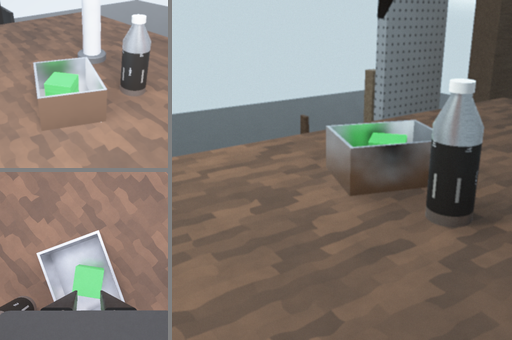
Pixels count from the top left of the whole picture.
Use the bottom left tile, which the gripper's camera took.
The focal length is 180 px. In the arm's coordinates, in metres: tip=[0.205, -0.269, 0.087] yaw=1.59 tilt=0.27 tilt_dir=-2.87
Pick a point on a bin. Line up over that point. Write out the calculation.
Bin: at (65, 264)
Spot straight below the gripper: (95, 272)
Offset right in the picture ≈ -0.072 m
Offset up in the picture ≈ 0.011 m
Picture right, in the arm's axes = (cos(yaw), sin(yaw)) = (cos(1.59), sin(1.59)) = (-0.019, 1.000)
Picture up, in the arm's axes = (-sin(yaw), cos(yaw)) = (-1.000, -0.019)
Move = offset right · picture right + offset up · picture up = -0.072 · (-0.019, 1.000) + 0.011 · (-1.000, -0.019) = (-0.010, -0.072) m
Goal = tip + move = (0.205, -0.269) + (-0.010, -0.072) = (0.195, -0.341) m
Distance to move = √((-0.010)² + (-0.072)²) = 0.073 m
Lined up already (within 0.02 m)? 0.073 ≥ 0.02, so no
